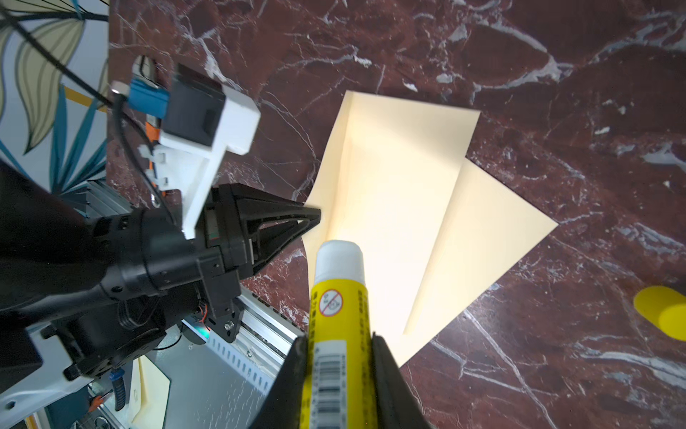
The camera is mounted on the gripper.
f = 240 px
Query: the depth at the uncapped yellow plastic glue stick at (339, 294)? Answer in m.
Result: 0.095 m
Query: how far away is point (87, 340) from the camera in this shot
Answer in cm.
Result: 24.8 cm
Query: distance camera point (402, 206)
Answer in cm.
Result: 24.1 cm
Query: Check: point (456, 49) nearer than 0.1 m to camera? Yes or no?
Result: No
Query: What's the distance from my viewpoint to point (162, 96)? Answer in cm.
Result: 12.8 cm
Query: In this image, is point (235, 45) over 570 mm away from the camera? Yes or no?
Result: No
